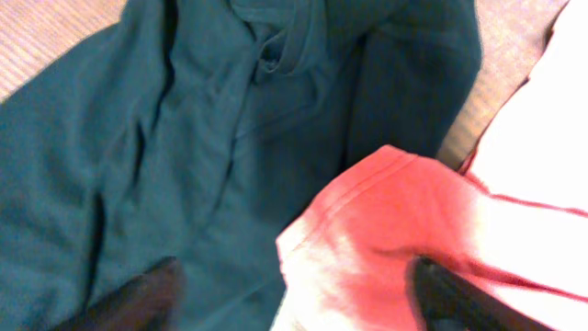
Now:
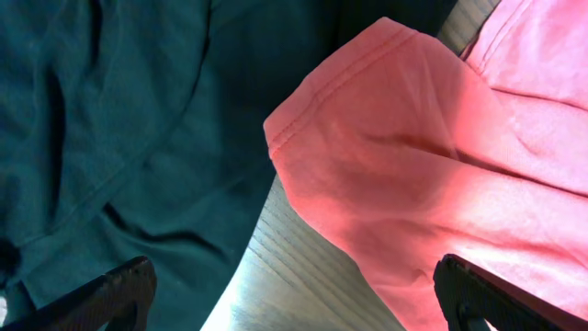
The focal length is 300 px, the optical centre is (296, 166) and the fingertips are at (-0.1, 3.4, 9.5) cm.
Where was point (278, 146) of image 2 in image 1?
[291, 262]
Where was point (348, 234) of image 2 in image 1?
out of view
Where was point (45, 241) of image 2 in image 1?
out of view
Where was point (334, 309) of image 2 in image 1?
out of view
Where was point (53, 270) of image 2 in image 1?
out of view
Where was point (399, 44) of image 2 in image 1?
[400, 167]
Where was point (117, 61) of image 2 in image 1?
[153, 183]
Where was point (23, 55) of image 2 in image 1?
[77, 178]
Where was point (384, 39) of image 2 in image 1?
[387, 163]
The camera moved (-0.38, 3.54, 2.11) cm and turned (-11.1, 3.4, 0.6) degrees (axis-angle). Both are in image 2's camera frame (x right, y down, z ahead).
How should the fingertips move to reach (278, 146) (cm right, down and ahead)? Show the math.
In image 1: (291, 262)
Lens distortion: small
With the camera's turn undone = (291, 262) rotated by (11.1, -3.4, -0.6) degrees = (274, 201)
Parallax in y = 201 − 146 = 55 px
Pixels from centre = 201 − 166 = 35 px
Depth = (focal length × move down − pixels from centre × move ahead) ÷ parallax = (300 × 3.54 − 35 × 2.11) ÷ 55 = (1062 − 73.85) ÷ 55 = 988.15 ÷ 55 = 18.0 cm
Right of the camera = (x − centre x) × depth ÷ focal length = (278 − 296) × 18.0 ÷ 300 = -1.1 cm
Down from the camera = (y − centre y) × depth ÷ focal length = (146 − 166) × 18.0 ÷ 300 = -1.2 cm
Offset = (right, down, depth) − fingertips = (-1.1, -1.2, 18.0) − (-0.1, 3.4, 9.5) = (-1.0, -4.6, 8.5) cm
Between the fingers? no
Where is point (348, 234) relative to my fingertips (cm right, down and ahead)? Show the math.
In image 1: out of view, so can't triangulate
Estimated depth ≈ 21.4 cm
Right of the camera = (x − centre x) × depth ÷ focal length = (348 − 296) × 21.4 ÷ 300 = 3.7 cm
Down from the camera = (y − centre y) × depth ÷ focal length = (234 − 166) × 21.4 ÷ 300 = 4.9 cm
Offset = (right, down, depth) − fingertips = (3.7, 4.9, 21.4) − (-0.1, 3.4, 9.5) = (3.8, 1.5, 11.9) cm
Between the fingers? no
